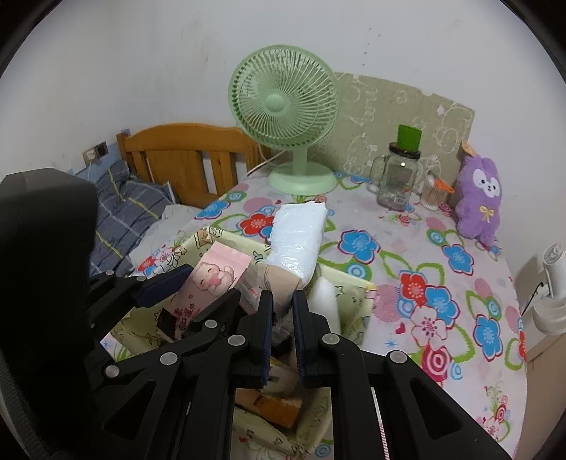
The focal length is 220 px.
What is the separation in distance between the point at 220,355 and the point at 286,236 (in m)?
0.088

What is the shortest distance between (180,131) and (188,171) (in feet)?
0.586

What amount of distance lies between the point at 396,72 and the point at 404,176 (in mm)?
275

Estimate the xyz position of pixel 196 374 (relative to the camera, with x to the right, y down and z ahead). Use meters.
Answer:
(-0.030, 0.048, 0.064)

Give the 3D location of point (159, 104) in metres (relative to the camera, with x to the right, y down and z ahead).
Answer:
(-0.521, -0.590, 0.686)

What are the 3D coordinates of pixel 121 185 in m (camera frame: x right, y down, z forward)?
(-0.825, -0.296, 0.877)

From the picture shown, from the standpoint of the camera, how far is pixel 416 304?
0.262 metres

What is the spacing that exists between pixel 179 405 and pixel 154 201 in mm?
931

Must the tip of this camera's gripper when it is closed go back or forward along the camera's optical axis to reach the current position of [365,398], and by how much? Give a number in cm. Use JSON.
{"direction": "back", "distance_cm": 8.1}

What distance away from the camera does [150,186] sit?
844 mm

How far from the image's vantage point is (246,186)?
1.724ft

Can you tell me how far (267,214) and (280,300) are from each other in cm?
32.5

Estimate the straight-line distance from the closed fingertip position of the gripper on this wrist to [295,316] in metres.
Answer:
0.032

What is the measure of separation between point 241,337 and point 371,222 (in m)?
0.393

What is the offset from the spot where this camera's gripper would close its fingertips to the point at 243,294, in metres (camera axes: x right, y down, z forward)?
(-0.031, 0.005, 0.041)

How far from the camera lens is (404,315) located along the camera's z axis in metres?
0.253

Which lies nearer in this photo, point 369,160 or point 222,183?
point 369,160

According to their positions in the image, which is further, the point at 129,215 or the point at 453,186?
the point at 129,215

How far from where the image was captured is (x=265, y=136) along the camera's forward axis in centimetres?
39.5

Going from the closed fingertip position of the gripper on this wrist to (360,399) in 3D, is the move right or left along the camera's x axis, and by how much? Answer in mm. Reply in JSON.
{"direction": "right", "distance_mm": 22}

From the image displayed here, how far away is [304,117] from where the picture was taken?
1.113 feet

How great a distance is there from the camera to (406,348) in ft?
0.712

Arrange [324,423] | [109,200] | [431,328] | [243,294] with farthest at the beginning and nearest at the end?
1. [109,200]
2. [431,328]
3. [243,294]
4. [324,423]

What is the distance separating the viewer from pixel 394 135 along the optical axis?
45.9 centimetres

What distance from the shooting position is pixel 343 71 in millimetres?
407

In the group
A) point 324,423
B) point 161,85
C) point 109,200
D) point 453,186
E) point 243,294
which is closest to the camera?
point 324,423
